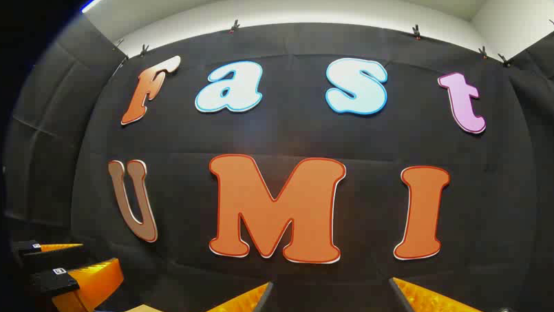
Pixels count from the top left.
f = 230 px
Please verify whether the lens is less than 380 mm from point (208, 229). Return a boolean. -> False
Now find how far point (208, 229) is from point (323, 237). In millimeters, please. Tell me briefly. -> Roughly 322 mm in a straight line.
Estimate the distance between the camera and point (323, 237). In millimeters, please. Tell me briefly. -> Its depth is about 518 mm.
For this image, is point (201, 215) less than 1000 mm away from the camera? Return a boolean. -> True
